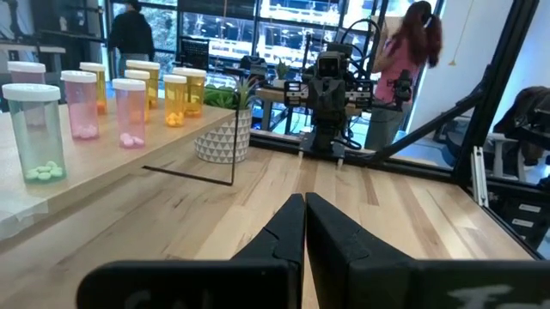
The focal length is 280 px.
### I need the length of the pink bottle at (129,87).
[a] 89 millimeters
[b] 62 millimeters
b

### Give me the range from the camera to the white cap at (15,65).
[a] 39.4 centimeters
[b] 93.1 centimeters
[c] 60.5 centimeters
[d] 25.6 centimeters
d

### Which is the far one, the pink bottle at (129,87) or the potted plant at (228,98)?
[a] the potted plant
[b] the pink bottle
a

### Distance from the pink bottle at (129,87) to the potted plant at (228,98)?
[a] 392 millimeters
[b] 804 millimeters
a

